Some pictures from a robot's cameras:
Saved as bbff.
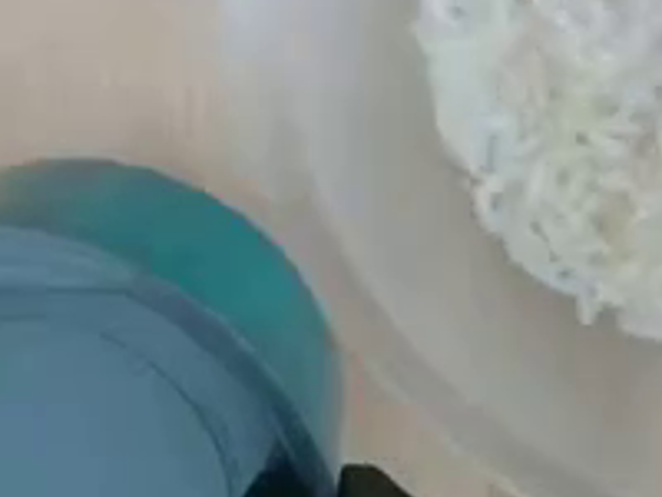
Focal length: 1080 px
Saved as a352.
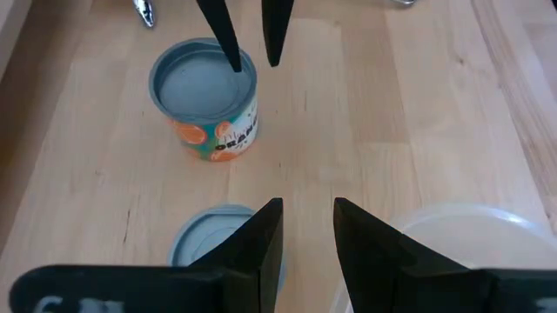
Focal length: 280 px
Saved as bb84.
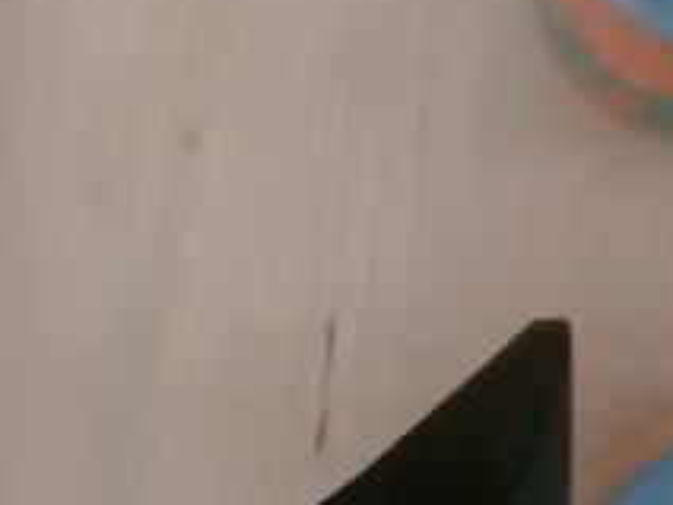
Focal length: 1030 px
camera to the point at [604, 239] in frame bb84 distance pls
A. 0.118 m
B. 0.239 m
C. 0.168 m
C
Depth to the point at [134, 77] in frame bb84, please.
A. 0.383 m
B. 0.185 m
B
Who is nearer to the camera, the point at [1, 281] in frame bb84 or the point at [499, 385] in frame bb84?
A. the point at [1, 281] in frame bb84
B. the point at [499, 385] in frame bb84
B
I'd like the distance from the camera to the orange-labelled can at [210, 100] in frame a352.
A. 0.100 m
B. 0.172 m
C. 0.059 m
B
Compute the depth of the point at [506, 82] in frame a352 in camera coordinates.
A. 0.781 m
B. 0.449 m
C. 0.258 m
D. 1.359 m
C
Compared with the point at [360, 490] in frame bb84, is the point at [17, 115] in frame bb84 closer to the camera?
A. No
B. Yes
A
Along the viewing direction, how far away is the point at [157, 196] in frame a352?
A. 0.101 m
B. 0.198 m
B
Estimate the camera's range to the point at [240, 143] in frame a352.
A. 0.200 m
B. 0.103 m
A
